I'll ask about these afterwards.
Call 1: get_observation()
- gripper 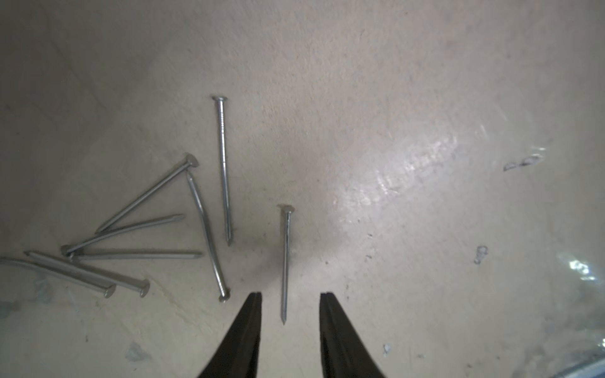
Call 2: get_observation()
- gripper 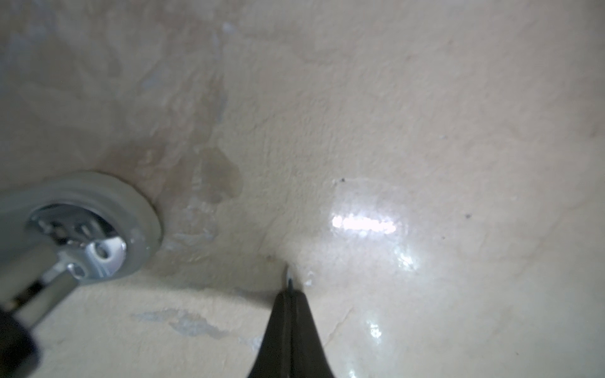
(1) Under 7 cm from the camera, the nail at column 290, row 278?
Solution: no
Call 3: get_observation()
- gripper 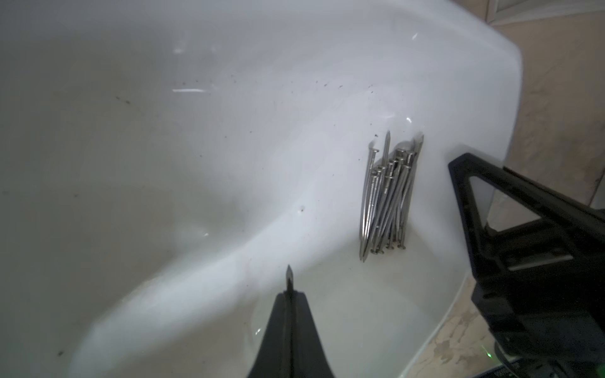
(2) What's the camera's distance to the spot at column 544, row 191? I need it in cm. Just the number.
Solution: 12.9
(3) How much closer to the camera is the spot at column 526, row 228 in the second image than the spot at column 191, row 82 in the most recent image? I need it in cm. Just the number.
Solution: 2.5
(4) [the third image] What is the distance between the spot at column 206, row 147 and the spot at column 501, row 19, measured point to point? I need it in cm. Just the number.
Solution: 23.2
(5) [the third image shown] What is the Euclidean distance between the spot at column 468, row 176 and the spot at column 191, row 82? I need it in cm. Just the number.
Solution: 18.8
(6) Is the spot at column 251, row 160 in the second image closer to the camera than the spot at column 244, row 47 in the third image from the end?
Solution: yes
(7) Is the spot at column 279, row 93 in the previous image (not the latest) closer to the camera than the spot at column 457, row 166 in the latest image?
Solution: yes
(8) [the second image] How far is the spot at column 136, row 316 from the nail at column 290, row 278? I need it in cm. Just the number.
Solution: 6.8
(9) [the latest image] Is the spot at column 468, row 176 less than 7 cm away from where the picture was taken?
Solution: no
